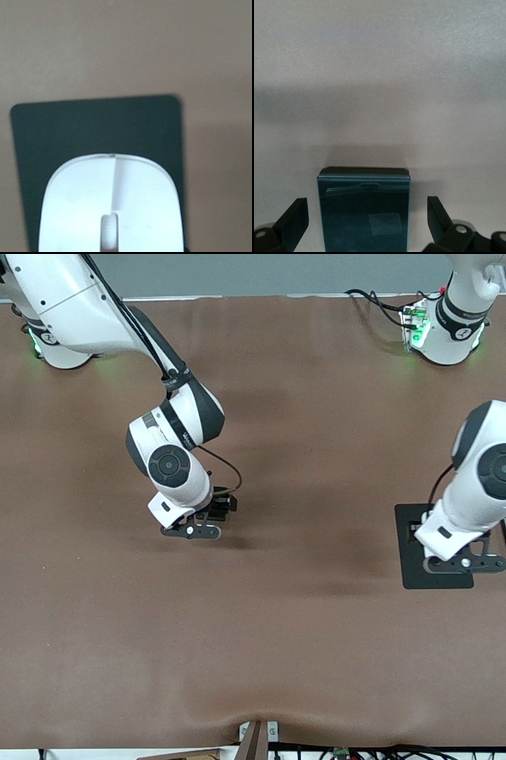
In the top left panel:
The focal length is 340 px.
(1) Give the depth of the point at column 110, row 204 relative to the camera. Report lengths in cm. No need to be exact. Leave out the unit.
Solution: 13
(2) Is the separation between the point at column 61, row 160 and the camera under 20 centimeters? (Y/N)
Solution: N.
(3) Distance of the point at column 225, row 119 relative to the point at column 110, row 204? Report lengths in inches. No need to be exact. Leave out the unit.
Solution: 8
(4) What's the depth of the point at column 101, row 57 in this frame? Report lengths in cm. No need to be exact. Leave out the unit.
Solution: 31
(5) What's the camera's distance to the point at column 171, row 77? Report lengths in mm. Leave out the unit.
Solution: 306
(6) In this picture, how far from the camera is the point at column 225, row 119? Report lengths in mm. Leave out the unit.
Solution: 304
